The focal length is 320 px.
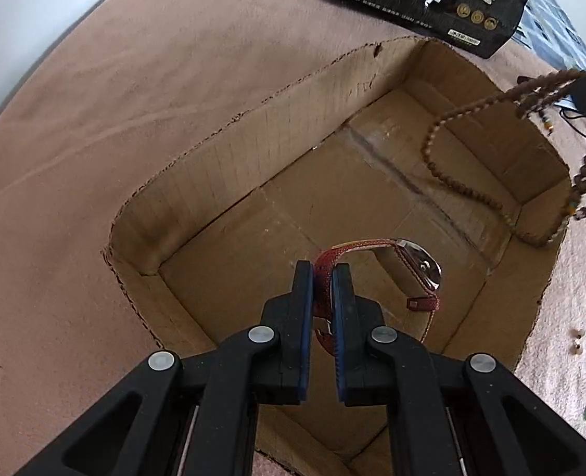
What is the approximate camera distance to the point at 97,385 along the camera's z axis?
0.14m

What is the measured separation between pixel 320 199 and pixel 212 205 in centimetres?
6.8

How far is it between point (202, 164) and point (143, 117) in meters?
0.10

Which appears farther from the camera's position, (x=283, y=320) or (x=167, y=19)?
(x=167, y=19)

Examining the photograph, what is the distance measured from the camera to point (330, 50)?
0.825ft

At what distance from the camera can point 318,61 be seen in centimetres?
24.4

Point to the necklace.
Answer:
(470, 195)

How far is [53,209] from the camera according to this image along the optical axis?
0.17 m

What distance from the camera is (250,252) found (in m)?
0.18

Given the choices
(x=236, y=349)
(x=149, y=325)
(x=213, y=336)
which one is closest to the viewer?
(x=236, y=349)

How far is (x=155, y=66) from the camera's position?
21.4 cm

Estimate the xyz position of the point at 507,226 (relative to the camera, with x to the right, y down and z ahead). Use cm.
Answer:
(16.8, -0.4, 21.3)

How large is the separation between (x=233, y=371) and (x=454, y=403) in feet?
0.18

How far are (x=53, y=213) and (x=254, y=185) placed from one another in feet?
0.45

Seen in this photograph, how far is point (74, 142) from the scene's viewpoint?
18.2cm

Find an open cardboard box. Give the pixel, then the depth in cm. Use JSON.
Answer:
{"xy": [225, 153], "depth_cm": 14.7}

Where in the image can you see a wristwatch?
[415, 268]

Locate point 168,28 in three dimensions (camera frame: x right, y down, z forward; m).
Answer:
(-0.119, -0.183, 0.230)

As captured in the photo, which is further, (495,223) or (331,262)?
(495,223)

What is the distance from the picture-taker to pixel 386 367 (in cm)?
7.5
